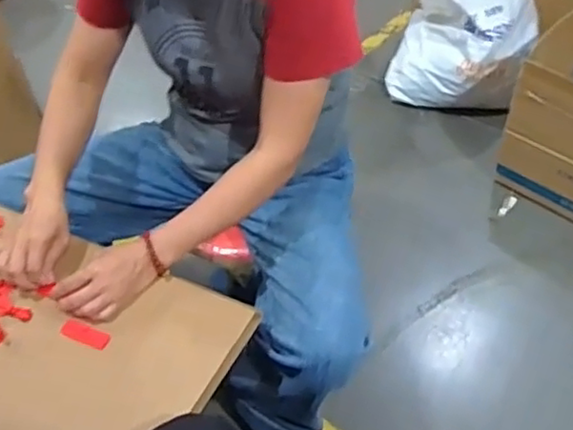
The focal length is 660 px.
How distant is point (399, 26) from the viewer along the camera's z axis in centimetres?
196.5

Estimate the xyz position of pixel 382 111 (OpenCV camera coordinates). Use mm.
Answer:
(251, -270, 1690)

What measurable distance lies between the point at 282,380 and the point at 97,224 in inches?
15.74

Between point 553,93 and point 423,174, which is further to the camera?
point 423,174

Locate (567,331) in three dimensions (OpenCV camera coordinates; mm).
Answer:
(531, 219, 1217)

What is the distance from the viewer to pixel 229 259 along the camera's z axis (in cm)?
108.6

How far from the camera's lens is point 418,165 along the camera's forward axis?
1.573 metres

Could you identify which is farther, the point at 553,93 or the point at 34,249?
the point at 553,93

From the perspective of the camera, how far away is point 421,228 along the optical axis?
149.8 centimetres

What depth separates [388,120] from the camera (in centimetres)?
166.1

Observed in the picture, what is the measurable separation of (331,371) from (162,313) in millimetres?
217

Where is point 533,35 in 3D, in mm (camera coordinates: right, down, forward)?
(605, -439, 1571)

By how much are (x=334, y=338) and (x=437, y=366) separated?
0.498m

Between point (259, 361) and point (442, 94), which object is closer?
point (259, 361)

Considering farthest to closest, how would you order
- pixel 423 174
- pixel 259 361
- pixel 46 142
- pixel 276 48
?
pixel 423 174 → pixel 259 361 → pixel 46 142 → pixel 276 48

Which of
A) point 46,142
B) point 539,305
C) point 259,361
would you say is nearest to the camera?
point 46,142

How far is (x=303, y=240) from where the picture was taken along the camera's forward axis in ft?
2.973

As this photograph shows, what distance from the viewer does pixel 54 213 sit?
84.1cm

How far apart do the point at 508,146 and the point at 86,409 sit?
104.4cm

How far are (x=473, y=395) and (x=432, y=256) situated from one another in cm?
33.9

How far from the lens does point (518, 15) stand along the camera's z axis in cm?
152.1

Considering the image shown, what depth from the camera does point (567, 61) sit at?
1.542m

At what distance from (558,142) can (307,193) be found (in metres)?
0.628
